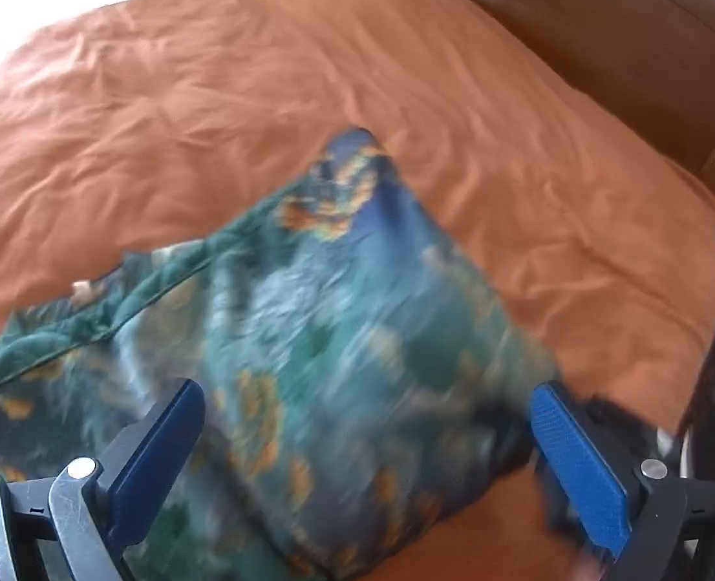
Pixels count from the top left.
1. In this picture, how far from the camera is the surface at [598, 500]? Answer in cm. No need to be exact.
7 cm from the camera.
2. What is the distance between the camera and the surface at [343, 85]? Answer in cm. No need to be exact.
About 67 cm from the camera.
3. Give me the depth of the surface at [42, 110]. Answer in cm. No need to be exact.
Somewhere near 47 cm.
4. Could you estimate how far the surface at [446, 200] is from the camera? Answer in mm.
Its depth is about 521 mm.
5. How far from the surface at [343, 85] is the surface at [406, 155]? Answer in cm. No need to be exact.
Just about 23 cm.
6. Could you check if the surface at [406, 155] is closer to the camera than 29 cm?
no
